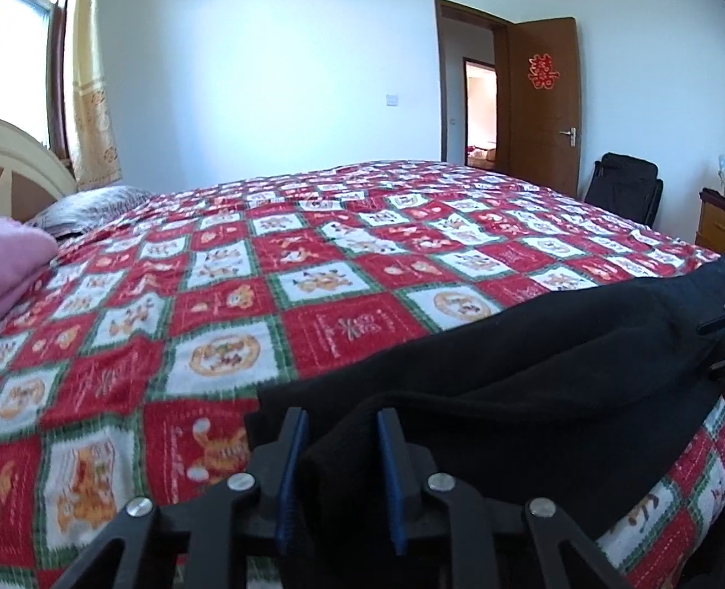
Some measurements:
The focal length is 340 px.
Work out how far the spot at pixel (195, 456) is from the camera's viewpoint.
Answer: Roughly 138 mm
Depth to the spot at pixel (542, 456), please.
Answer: Roughly 123 mm
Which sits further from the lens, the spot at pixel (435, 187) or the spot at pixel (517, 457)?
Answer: The spot at pixel (435, 187)
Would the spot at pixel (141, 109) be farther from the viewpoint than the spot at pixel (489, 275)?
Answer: Yes
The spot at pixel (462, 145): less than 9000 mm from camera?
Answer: Yes
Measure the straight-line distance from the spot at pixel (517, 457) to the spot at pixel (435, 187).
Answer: Roughly 850 mm
